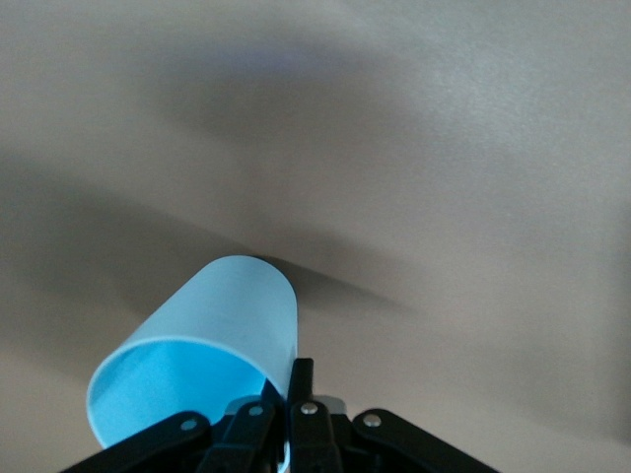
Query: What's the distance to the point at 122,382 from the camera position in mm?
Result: 155
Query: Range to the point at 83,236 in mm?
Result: 209
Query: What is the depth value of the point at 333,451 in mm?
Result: 90
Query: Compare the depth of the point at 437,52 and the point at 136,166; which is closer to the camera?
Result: point at 437,52
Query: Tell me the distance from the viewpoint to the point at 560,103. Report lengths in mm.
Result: 160
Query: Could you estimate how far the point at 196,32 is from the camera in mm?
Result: 163
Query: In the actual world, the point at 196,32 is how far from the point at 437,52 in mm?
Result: 103
